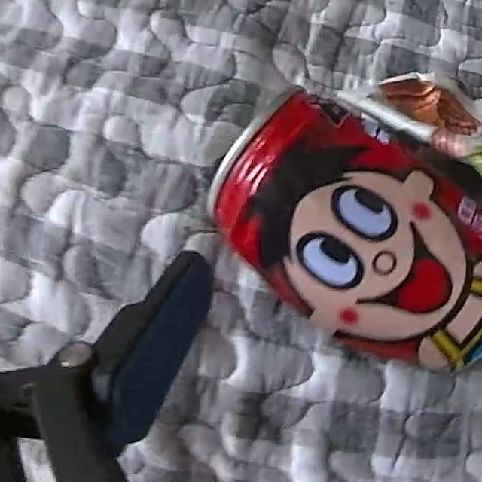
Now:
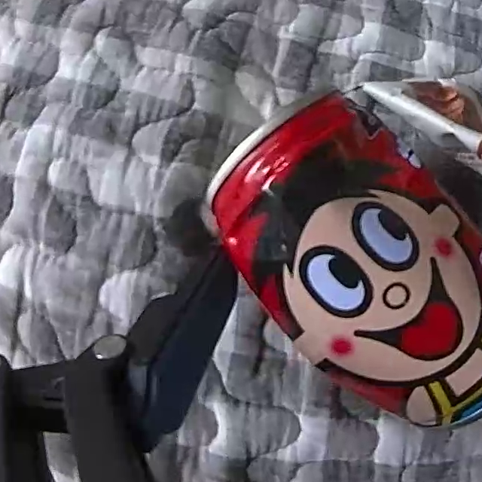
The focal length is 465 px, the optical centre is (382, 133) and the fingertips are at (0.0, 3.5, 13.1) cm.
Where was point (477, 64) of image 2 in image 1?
out of view
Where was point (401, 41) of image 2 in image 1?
[419, 29]
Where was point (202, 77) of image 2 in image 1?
[244, 53]
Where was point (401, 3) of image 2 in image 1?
out of view
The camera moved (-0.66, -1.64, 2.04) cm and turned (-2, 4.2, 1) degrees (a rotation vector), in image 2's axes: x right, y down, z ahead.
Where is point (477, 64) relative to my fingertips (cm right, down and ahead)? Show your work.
Same point in image 1: out of view, so can't triangulate
Depth ≈ 17.9 cm
Right of the camera = (x - centre x) · depth / focal length = (477 - 382) · 17.9 / 465 = 3.7 cm
Down from the camera = (y - centre y) · depth / focal length = (64 - 133) · 17.9 / 465 = -2.7 cm
Offset = (right, down, depth) - fingertips = (3.7, -2.7, 17.9) - (0.0, 3.5, 13.1) = (3.7, -6.2, 4.8) cm
Between the fingers? no
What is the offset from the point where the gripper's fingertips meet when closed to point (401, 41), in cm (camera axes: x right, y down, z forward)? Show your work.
Same point in image 1: (419, 29)
Lens distortion: small
With the camera's turn undone = (419, 29) rotated by (2, -4.2, -1) degrees = (383, 12)
Shift in y = 12 - 41 = -29 px
Pixels from centre = 12 - 133 = -121 px
Depth = (focal length · move down - pixels from centre · move ahead) / shift = (465 · (-1.64) - (-121) · 2.04) / (-29) = (-762.6 - (-246.84)) / (-29) = -515.76 / (-29) = 17.8 cm
Right of the camera = (x - centre x) · depth / focal length = (401 - 382) · 17.8 / 465 = 0.7 cm
Down from the camera = (y - centre y) · depth / focal length = (41 - 133) · 17.8 / 465 = -3.5 cm
Offset = (right, down, depth) - fingertips = (0.7, -3.5, 17.8) - (0.0, 3.5, 13.1) = (0.7, -7.0, 4.7) cm
Between the fingers? no
